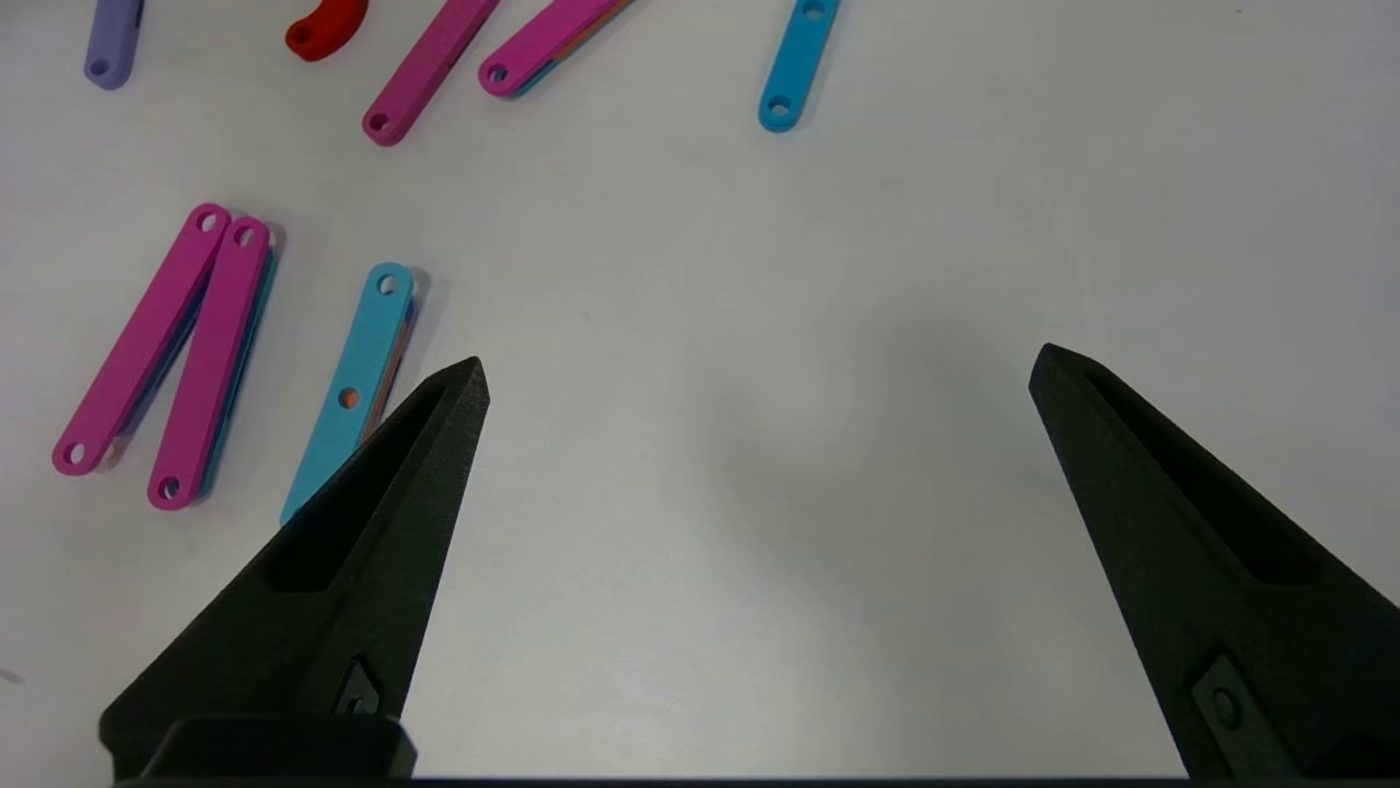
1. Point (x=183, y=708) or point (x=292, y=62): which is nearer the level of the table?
Point (x=292, y=62)
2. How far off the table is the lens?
10.9 inches
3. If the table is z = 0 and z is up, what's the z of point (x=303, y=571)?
7.7 inches
